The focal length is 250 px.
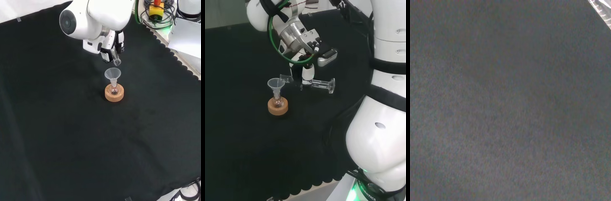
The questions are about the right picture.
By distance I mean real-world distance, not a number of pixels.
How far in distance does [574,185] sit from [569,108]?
0.268 feet

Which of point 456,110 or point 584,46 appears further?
point 456,110

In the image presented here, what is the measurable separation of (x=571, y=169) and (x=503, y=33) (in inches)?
6.27

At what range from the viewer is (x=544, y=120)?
267 mm

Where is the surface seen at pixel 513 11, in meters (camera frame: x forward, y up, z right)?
(0.261, 0.091, 0.003)

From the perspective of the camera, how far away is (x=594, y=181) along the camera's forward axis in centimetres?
26.6

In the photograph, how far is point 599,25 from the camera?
0.253m

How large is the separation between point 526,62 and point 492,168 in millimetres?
119

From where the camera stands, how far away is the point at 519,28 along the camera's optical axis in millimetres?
262

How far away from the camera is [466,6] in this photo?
0.266 metres

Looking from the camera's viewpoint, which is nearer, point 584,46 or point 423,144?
point 584,46

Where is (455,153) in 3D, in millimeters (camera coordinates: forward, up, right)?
(280, -58, -59)

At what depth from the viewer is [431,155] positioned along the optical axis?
0.930ft

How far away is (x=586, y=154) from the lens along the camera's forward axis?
26.5 cm

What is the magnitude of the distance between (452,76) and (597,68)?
5.90 inches

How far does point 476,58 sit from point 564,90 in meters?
0.097

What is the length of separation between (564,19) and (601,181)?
6.70 inches

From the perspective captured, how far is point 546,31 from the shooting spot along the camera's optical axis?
0.849 feet

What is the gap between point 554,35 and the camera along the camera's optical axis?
0.848 ft

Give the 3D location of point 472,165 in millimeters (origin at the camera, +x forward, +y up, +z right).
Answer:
(279, -71, -41)

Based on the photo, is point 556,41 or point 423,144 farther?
point 423,144
